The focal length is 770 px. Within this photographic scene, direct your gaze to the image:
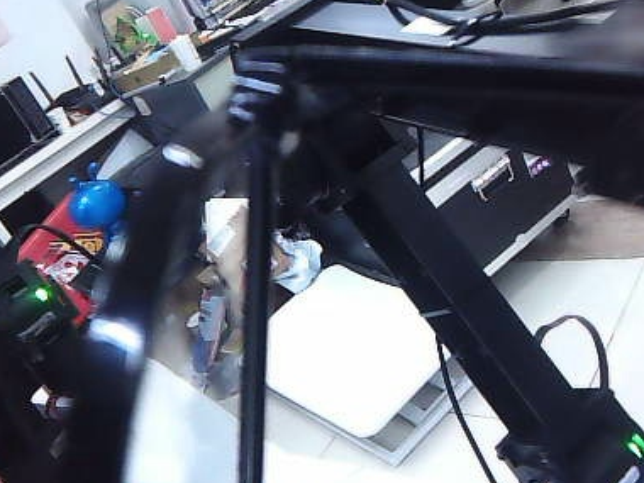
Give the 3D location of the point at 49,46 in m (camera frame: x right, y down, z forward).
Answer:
(-1.193, -0.855, 3.348)

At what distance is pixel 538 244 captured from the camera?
7.566ft

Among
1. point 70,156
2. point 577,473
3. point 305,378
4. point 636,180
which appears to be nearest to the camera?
point 636,180

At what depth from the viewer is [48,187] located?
290.4cm

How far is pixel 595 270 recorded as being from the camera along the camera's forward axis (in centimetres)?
206.8

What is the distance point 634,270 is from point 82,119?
2138 mm

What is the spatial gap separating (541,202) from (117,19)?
2.155m

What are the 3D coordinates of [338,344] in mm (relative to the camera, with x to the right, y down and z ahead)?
(44, 285, 2141)

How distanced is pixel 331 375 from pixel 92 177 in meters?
1.434

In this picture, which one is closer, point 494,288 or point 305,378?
point 494,288

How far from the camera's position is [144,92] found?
301.3cm

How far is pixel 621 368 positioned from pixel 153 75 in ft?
6.868

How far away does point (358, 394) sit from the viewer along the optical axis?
1.921 m

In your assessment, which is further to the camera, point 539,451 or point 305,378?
point 305,378

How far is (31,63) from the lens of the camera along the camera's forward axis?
3307mm

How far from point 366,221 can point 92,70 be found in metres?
3.227

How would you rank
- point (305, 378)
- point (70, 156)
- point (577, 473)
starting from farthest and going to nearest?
point (70, 156) > point (305, 378) > point (577, 473)

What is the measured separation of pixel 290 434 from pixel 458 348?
166.6cm

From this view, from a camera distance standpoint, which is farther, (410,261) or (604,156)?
(410,261)

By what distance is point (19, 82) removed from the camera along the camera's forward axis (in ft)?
9.641

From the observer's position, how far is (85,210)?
2645mm

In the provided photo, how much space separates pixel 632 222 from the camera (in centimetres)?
217.4

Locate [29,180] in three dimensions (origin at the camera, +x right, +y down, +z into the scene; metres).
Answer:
(-1.074, -0.225, 2.823)
